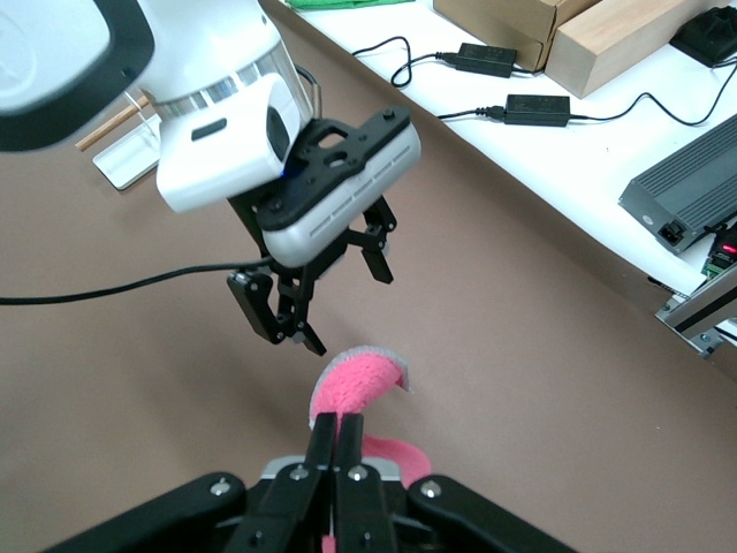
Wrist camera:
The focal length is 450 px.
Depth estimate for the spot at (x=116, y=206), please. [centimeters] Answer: Approximately 81.5 centimeters.
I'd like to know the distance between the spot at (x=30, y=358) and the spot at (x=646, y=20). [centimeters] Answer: Approximately 116.8 centimeters.
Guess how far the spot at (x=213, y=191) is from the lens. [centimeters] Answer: Approximately 23.0 centimeters.
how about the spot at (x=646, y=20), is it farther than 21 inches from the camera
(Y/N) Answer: Y.
